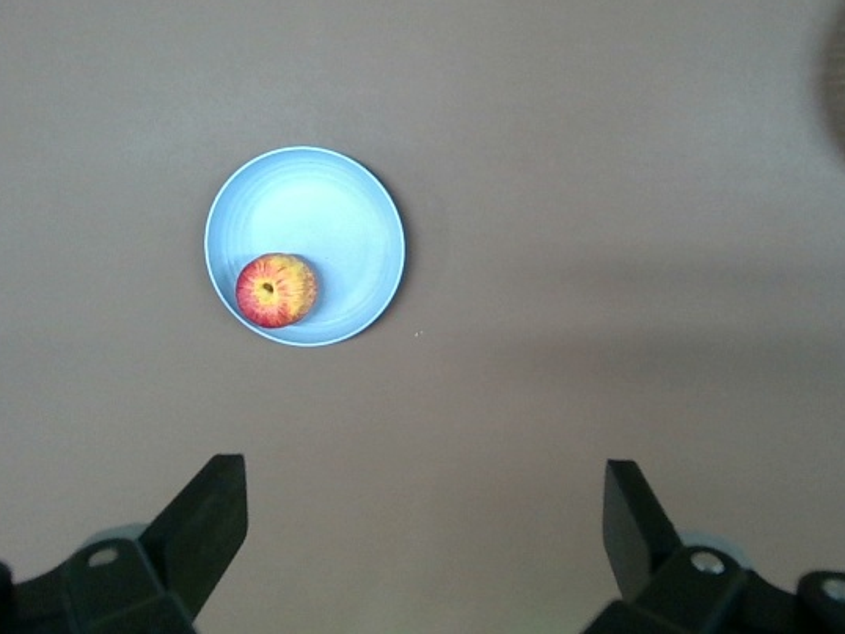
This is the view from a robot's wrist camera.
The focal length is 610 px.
**distance camera the small red-and-yellow apple
Round it.**
57 centimetres

**Would the gripper have to move left or right to meet the small red-and-yellow apple?**
left

